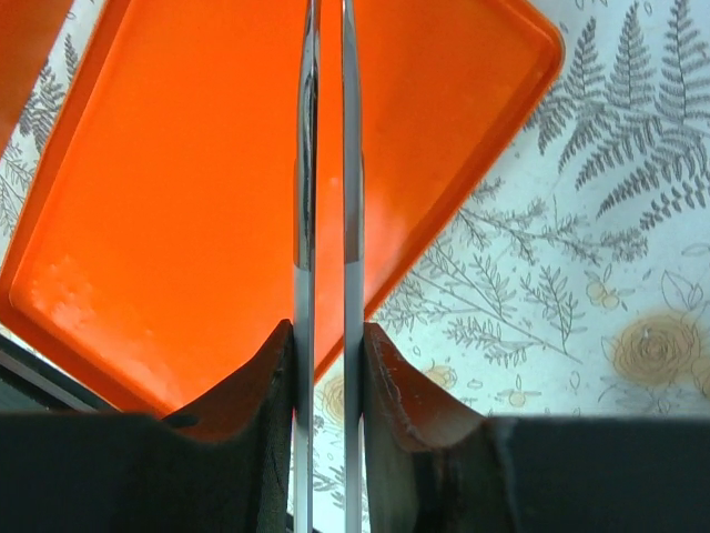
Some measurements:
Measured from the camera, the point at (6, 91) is 25 cm away.
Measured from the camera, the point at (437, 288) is 27 cm away.
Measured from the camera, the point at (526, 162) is 25 cm away.
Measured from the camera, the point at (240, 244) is 28 cm away.
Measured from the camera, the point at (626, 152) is 24 cm away.
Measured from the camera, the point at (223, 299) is 29 cm away.
